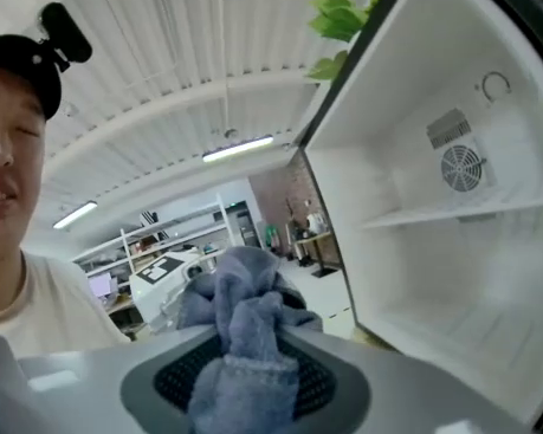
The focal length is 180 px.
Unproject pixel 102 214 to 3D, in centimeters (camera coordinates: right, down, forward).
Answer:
(-352.1, -15.6, 277.7)

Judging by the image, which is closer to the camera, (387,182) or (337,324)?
(387,182)

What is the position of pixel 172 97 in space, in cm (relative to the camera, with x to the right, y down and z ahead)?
(-105.6, -138.0, 164.2)

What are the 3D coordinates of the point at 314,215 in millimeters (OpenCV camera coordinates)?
(797, -29, 3340)

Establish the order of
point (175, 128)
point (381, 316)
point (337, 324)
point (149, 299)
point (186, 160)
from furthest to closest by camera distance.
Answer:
1. point (186, 160)
2. point (175, 128)
3. point (337, 324)
4. point (381, 316)
5. point (149, 299)

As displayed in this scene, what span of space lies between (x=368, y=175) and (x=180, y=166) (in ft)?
11.051

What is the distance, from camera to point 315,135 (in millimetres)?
342

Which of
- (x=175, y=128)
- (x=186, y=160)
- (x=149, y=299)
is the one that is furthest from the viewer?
(x=186, y=160)

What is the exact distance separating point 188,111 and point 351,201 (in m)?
2.446

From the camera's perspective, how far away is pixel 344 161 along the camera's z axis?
39.3 cm

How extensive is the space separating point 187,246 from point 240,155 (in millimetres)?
2112

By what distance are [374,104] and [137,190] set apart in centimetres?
382.5

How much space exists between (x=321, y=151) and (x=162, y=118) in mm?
2391

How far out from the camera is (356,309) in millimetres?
372

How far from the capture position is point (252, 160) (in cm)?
370.9

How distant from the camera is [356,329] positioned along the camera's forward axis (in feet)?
1.269

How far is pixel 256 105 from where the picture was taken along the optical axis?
7.977 ft

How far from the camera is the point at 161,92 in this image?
156.4cm

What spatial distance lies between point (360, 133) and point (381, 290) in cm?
35.0

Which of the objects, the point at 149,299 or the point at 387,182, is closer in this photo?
the point at 149,299

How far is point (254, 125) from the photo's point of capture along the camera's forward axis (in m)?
2.910

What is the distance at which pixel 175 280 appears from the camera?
0.146 meters

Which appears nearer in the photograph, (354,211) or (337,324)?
(354,211)
